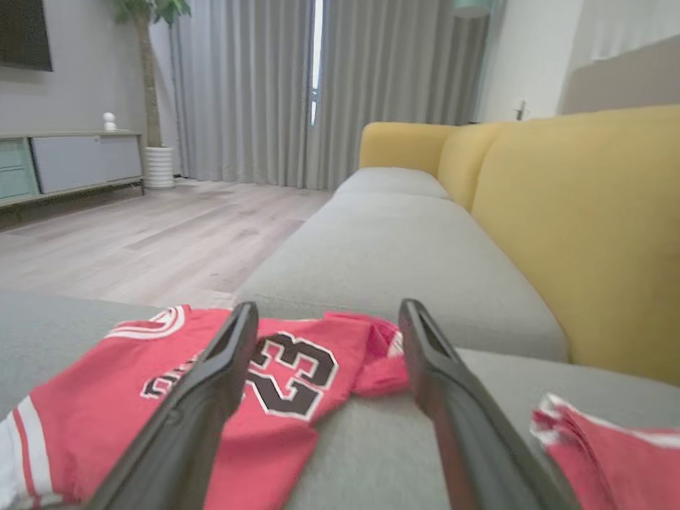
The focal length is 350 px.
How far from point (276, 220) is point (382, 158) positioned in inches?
37.56

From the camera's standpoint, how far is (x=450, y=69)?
10.642 ft

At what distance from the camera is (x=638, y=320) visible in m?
0.483

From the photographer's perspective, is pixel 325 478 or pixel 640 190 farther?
pixel 640 190

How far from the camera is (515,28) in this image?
7.656ft

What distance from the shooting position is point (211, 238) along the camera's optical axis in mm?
1927

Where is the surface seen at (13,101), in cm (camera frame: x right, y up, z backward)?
(-199.6, 94.7, -207.4)

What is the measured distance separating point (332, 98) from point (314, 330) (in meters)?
3.483

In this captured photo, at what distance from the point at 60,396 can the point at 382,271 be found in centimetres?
50.6

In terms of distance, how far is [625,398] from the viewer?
0.354 m

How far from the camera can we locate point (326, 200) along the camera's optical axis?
3.134m

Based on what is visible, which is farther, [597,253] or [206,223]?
[206,223]

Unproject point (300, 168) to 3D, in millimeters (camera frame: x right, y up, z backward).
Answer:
(-405, 875, -3674)

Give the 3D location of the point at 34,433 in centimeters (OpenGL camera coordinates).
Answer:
(-19.9, -11.6, -20.7)

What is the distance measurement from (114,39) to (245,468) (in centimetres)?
362.2

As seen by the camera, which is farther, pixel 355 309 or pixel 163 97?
pixel 163 97

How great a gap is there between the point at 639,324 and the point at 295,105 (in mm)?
3493

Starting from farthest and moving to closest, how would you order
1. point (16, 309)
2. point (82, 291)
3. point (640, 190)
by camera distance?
point (82, 291) > point (640, 190) > point (16, 309)

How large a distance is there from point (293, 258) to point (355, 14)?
3.284 meters

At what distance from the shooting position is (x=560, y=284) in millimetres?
654

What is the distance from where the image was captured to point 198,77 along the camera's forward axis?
354.1cm

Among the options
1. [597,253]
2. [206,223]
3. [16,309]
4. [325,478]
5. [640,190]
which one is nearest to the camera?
[325,478]

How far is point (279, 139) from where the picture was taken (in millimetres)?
3619
